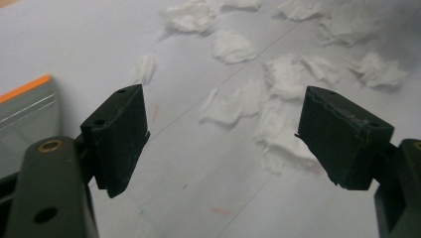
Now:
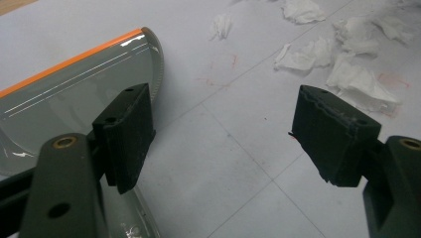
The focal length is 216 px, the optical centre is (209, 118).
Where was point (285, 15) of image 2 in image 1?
[214, 54]
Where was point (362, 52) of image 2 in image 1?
[291, 97]
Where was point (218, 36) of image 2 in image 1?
[140, 81]
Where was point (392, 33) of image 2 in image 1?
[320, 74]
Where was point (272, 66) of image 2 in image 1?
[196, 118]
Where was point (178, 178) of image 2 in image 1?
out of view
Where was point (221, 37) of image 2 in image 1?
[143, 82]
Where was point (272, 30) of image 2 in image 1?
[200, 72]
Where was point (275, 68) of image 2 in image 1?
[199, 121]
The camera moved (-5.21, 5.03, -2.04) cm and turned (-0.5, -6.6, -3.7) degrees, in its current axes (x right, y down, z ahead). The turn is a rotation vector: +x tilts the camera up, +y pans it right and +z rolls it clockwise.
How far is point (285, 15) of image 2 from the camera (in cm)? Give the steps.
In image 1: (214, 54)
Lens distortion: small
Corrected for the turn = (214, 54) rotated by (0.5, 6.6, 3.7) degrees = (243, 53)
Disparity in x = 243 - 285 = -42 px
Pixels from centre = 243 - 209 = 34 px
Depth = (focal length * move right - pixels from centre * move ahead) / disparity = (216 * (-5.21) - 34 * (-2.04)) / (-42) = (-1125.36 - (-69.36)) / (-42) = -1056 / (-42) = 25.1 cm
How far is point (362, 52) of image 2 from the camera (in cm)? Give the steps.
In image 1: (291, 97)
Lens distortion: small
Corrected for the turn = (291, 97) rotated by (0.5, 6.6, 3.7) degrees = (322, 100)
Disparity in y = 100 - 52 = 48 px
Pixels from centre = 100 - 118 = -18 px
Depth = (focal length * move down - pixels from centre * move ahead) / disparity = (216 * 5.03 - (-18) * (-2.04)) / 48 = (1086.48 - 36.72) / 48 = 1049.76 / 48 = 21.9 cm
